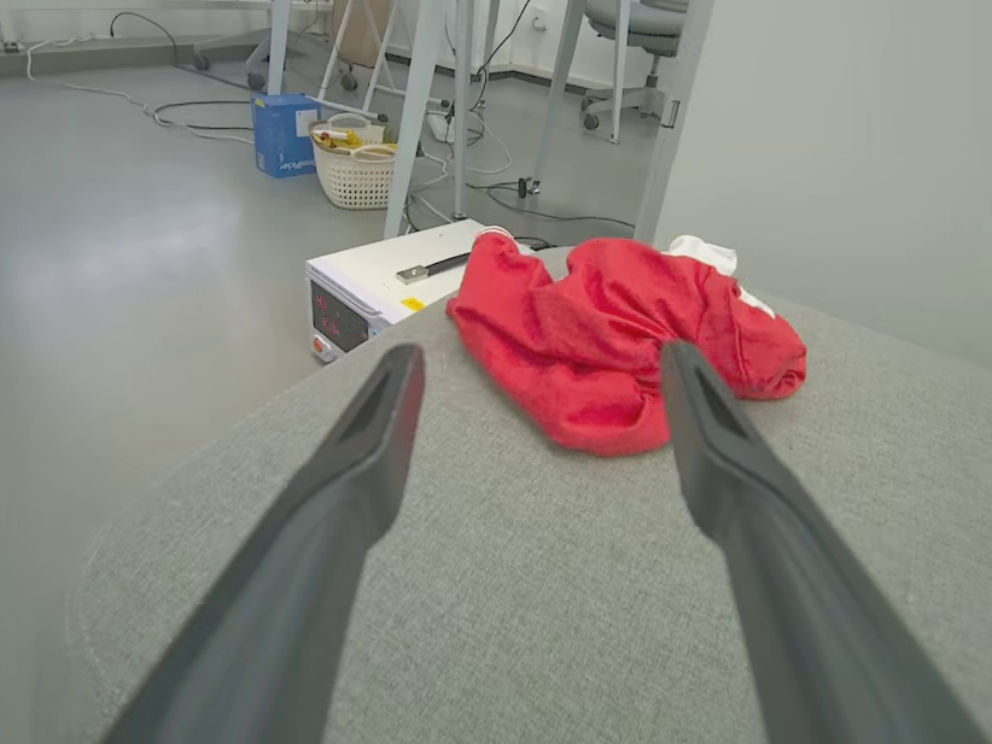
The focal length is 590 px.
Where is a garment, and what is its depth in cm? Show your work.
Pixel: (593, 339)
Opposite edges: (460, 337), (806, 354)
Apparent span = √((806 − 460)² + (354 − 337)²) = 346 px
Actual span ≈ 19.7 cm
Distance = focal length × actual span ÷ apparent span = 590 × 19.7 ÷ 346 = 33.6 cm
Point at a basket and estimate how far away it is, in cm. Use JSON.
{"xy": [352, 168], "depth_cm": 139.7}
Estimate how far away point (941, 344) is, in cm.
66.0
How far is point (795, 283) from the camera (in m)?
0.73
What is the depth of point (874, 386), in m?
0.39
